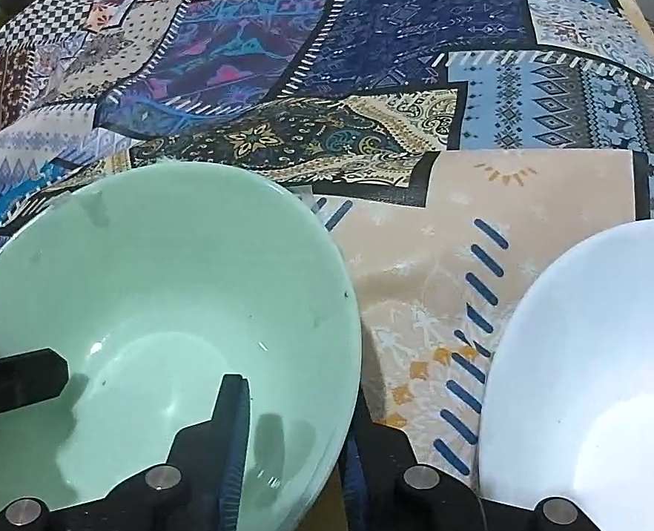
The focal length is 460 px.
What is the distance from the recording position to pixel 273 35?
431 millimetres

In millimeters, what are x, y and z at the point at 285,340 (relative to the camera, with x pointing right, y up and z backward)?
(-12, -23, -138)

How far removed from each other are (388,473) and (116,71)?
0.515 m

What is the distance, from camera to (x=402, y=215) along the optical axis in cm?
16.7

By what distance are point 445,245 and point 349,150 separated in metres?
0.127

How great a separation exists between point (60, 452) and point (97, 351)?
0.143ft

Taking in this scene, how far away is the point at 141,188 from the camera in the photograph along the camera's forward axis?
6.08 inches

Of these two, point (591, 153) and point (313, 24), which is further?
point (313, 24)

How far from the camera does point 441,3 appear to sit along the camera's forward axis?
0.349m

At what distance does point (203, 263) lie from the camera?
158 millimetres

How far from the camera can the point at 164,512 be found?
65 mm

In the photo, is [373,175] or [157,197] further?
[373,175]

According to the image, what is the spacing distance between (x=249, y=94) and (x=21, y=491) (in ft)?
1.141

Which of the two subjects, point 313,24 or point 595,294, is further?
point 313,24

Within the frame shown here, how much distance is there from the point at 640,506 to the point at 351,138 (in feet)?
0.794

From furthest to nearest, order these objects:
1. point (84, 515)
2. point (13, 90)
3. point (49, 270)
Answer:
1. point (13, 90)
2. point (49, 270)
3. point (84, 515)

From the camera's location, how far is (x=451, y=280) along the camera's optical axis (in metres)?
0.154

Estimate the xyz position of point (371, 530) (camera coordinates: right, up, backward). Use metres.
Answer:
(0.008, -0.044, -0.067)

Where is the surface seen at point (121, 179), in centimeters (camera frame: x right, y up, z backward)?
(-7.4, 3.2, -15.4)

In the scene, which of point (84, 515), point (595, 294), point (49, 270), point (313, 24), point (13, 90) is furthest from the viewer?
point (13, 90)

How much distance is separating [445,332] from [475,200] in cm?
5.2

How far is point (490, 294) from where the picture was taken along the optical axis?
0.494 feet

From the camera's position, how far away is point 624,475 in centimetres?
11.3
